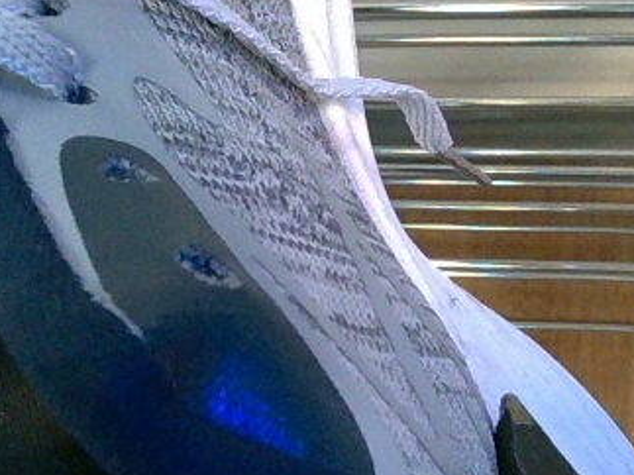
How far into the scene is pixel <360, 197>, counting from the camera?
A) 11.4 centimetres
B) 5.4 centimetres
A
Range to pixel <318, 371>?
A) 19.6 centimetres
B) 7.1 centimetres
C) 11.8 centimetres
B
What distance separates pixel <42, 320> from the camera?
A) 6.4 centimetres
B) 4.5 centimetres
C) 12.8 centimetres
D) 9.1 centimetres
A
